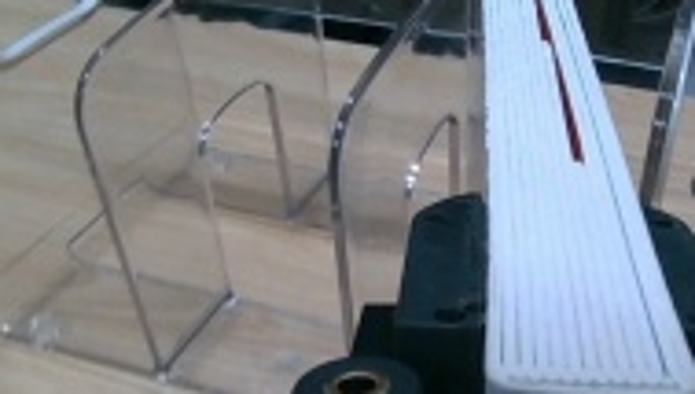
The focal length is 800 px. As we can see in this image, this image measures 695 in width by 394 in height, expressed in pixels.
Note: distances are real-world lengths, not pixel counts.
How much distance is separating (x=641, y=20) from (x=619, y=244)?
22.3 cm

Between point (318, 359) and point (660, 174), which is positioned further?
point (318, 359)

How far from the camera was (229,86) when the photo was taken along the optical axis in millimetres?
310

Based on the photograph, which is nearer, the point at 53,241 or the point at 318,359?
the point at 318,359

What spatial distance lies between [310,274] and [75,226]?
10.1 centimetres

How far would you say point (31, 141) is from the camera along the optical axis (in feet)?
1.09

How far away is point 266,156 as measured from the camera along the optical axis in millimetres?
426

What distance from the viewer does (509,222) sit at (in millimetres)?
84

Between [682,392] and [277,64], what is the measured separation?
28.9 centimetres

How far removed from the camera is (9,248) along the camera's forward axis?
1.090 feet

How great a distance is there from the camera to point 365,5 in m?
0.34

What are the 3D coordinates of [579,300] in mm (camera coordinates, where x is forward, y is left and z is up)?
(73, -22, -10)

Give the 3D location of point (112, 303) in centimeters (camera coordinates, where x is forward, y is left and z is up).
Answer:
(34.3, 9.4, -4.4)

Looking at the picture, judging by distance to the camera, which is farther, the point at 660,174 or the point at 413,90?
the point at 413,90

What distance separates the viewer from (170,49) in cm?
27.4

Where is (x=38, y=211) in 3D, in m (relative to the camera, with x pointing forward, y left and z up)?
(0.340, 0.120, -0.007)

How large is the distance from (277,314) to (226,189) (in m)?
0.10

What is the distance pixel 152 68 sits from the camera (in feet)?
0.87

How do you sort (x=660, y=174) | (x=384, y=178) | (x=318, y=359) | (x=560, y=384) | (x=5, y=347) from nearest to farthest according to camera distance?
(x=560, y=384) < (x=660, y=174) < (x=384, y=178) < (x=318, y=359) < (x=5, y=347)

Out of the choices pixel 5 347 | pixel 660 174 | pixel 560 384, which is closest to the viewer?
pixel 560 384

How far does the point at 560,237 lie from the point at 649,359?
0.064ft

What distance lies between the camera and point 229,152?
42.8cm

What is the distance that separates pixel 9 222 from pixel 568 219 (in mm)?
288
